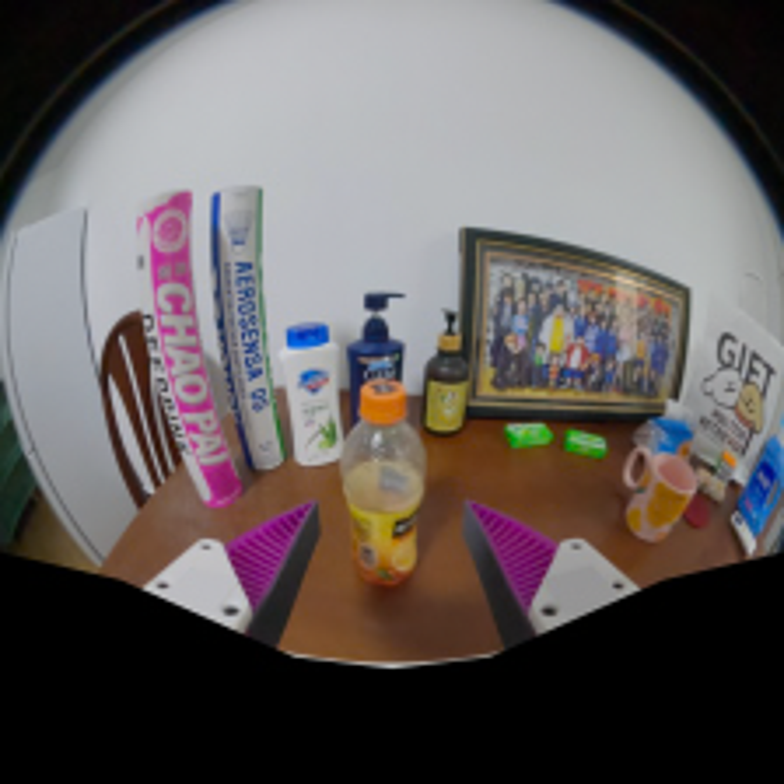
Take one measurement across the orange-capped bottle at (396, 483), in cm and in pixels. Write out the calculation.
Physical span: about 5.9 cm
Opposite edges: (344, 483), (425, 483)
Span in pixels = 425 - 344 = 81 px
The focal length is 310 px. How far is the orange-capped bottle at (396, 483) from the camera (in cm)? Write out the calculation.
Distance from the camera = focal length * physical span / span in pixels = 310 * 5.9 / 81 = 22.6 cm
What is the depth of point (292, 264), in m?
0.58
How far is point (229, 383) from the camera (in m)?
0.35
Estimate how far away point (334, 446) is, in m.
0.44
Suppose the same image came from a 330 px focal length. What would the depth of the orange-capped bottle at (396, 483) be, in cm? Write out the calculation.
Distance from the camera = focal length * physical span / span in pixels = 330 * 5.9 / 81 = 24.0 cm
